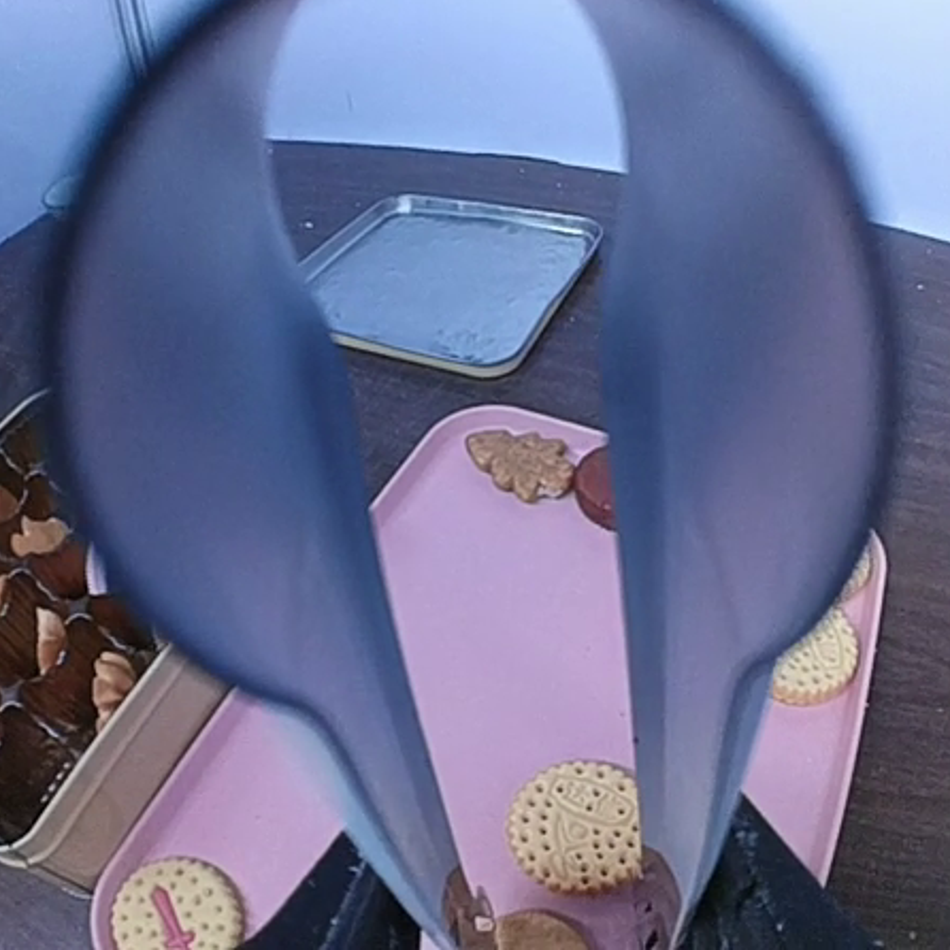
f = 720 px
Which direction, right or left, takes the gripper farther from the pink tray at [503, 586]?
(a) right (b) left
a
vertically in the picture, does the pink tray at [503, 586] go down or up to reach the round tan cookie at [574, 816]?
(a) up (b) down
b
If the gripper were moved 10 centimeters forward, would its fingertips pass beyond the round tan cookie?
(a) No (b) Yes
b
